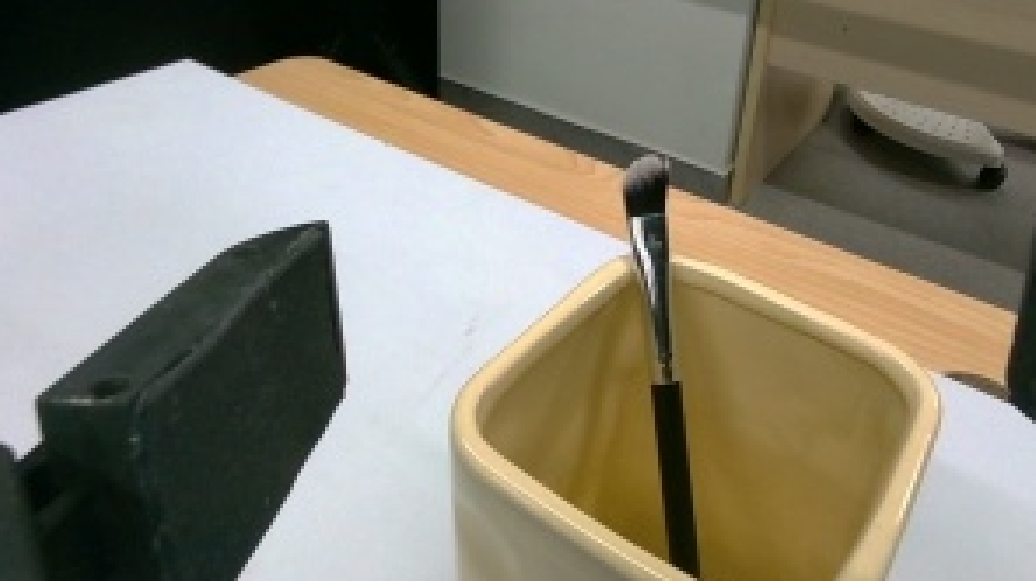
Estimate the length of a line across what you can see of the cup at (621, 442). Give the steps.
Physical span ≈ 8.9 cm
Endpoints: (453, 442), (929, 442)
Span in pixels = 929 - 453 = 476 px
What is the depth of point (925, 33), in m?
1.249
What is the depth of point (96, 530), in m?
0.059
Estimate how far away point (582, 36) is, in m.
1.608
